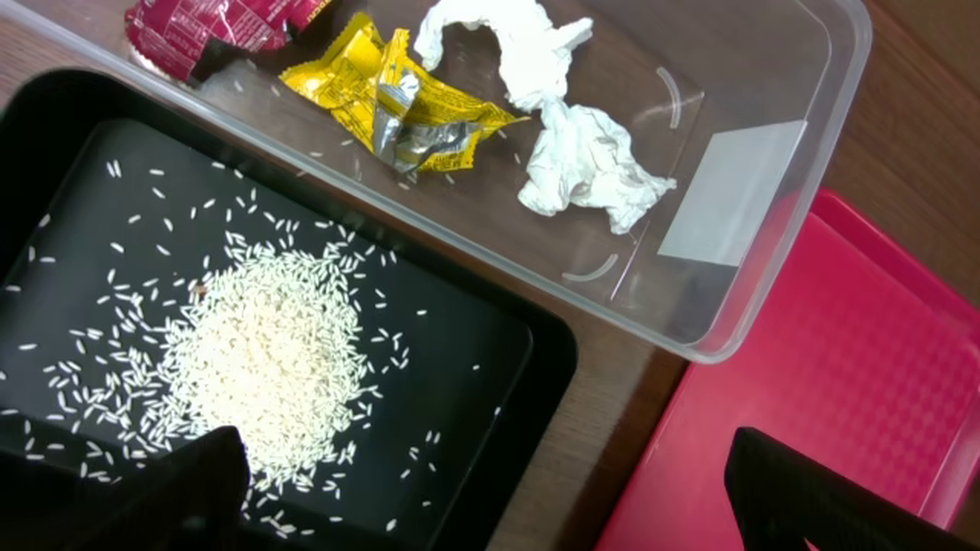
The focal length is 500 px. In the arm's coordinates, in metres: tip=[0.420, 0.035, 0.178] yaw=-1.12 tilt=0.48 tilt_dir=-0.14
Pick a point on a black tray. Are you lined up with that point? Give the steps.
Black tray: at (83, 123)
Where the gripper would land: (395, 318)
Gap right in the picture: about -0.140 m
Gap up in the picture: about 0.094 m
Picture right, in the arm's axes = (cos(yaw), sin(yaw)) = (cos(-1.12), sin(-1.12)) = (0.436, -0.900)
Picture up, in the arm's axes = (-sin(yaw), cos(yaw)) = (0.900, 0.436)
Move = gap right * picture right + gap up * picture up = -0.140 * (0.436, -0.900) + 0.094 * (0.900, 0.436) = (0.024, 0.167) m
Target = tip + move = (0.420, 0.035) + (0.024, 0.167) = (0.444, 0.202) m
Length of the move = sqrt(0.024^2 + 0.167^2) = 0.169 m
Lined up (within 0.02 m)? 0.169 >= 0.02, so no
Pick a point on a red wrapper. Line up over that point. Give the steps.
Red wrapper: at (172, 25)
Where the gripper would land: (395, 318)
Gap right in the picture: about -0.098 m
Gap up in the picture: about 0.135 m
Picture right, in the arm's axes = (cos(yaw), sin(yaw)) = (cos(-1.12), sin(-1.12)) = (0.436, -0.900)
Picture up, in the arm's axes = (-sin(yaw), cos(yaw)) = (0.900, 0.436)
Move = gap right * picture right + gap up * picture up = -0.098 * (0.436, -0.900) + 0.135 * (0.900, 0.436) = (0.079, 0.147) m
Target = tip + move = (0.420, 0.035) + (0.079, 0.147) = (0.499, 0.182) m
Length of the move = sqrt(0.079^2 + 0.147^2) = 0.167 m
Lined up before the move (within 0.02 m)? 0.167 >= 0.02, so no
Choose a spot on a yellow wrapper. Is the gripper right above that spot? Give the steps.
Yellow wrapper: at (417, 121)
Where the gripper would land: (395, 318)
Gap right in the picture: about 0.008 m
Gap up in the picture: about 0.099 m
Picture right, in the arm's axes = (cos(yaw), sin(yaw)) = (cos(-1.12), sin(-1.12)) = (0.436, -0.900)
Picture up, in the arm's axes = (-sin(yaw), cos(yaw)) = (0.900, 0.436)
Move = gap right * picture right + gap up * picture up = 0.008 * (0.436, -0.900) + 0.099 * (0.900, 0.436) = (0.093, 0.036) m
Target = tip + move = (0.420, 0.035) + (0.093, 0.036) = (0.513, 0.071) m
Length of the move = sqrt(0.093^2 + 0.036^2) = 0.100 m
Lined up (within 0.02 m)? 0.100 >= 0.02, so no
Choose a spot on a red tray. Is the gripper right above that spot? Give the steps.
Red tray: at (849, 377)
Where the gripper would land: (395, 318)
Gap right in the picture: about 0.341 m
Gap up in the picture: about -0.057 m
Picture right, in the arm's axes = (cos(yaw), sin(yaw)) = (cos(-1.12), sin(-1.12)) = (0.436, -0.900)
Picture up, in the arm's axes = (-sin(yaw), cos(yaw)) = (0.900, 0.436)
Move = gap right * picture right + gap up * picture up = 0.341 * (0.436, -0.900) + (-0.057) * (0.900, 0.436) = (0.097, -0.332) m
Target = tip + move = (0.420, 0.035) + (0.097, -0.332) = (0.517, -0.297) m
Length of the move = sqrt(0.097^2 + (-0.332)^2) = 0.346 m
Lined up (within 0.02 m)? 0.346 >= 0.02, so no
